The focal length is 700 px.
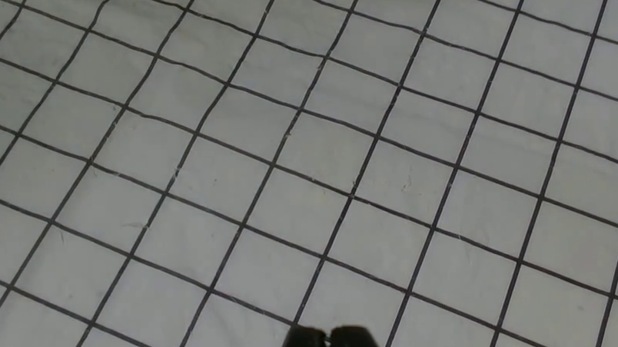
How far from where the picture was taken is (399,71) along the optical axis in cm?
42.5

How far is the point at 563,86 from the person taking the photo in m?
0.42

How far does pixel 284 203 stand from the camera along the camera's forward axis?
38.6 centimetres

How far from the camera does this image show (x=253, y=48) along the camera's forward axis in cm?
43.3

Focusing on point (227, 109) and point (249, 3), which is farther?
point (249, 3)

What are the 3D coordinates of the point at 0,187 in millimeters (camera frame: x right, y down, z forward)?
(-173, 8, 390)

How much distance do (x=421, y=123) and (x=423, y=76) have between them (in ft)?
0.11

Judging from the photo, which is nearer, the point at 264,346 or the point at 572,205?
the point at 264,346

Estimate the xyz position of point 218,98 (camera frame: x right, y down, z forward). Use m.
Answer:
(-0.054, -0.045, 0.417)

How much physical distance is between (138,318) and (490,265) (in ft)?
0.61

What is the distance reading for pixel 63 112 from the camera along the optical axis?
412mm

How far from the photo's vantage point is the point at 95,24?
441mm

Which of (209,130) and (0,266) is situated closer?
(0,266)

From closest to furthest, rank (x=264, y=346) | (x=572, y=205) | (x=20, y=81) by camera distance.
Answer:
(x=264, y=346) < (x=572, y=205) < (x=20, y=81)

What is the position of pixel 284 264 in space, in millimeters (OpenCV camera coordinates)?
(-13, 49, 370)

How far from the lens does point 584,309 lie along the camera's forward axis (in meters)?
0.36

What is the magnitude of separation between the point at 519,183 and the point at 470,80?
72 mm

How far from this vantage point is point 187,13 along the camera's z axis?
44.5 cm

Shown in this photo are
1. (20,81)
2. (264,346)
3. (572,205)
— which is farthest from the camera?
(20,81)

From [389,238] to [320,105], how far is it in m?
0.09

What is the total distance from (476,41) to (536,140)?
0.07m

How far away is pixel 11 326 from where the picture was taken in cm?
35.5
